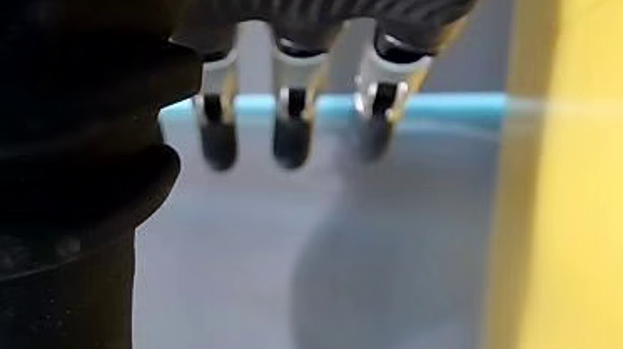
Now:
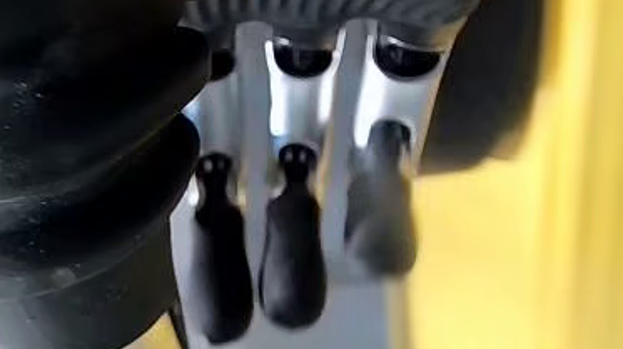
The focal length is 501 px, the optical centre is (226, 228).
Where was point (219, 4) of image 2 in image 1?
on the gripper
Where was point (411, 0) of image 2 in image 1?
on the gripper
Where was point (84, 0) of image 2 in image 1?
on the gripper
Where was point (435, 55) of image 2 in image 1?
on the gripper
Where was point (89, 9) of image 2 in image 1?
on the gripper
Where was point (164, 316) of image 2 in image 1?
on the gripper
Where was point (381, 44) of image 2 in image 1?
on the gripper
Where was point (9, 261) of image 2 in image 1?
on the gripper
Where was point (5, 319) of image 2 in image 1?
on the gripper
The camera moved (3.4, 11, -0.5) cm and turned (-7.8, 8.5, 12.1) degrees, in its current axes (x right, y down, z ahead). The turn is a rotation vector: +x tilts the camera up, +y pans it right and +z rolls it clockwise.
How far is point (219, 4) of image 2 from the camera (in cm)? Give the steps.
Match in image 1: it moves with the camera, so can't triangulate
Depth ≈ 9.1 cm
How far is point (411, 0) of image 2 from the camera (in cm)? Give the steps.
Match in image 1: it moves with the camera, so can't triangulate
Depth ≈ 8.8 cm
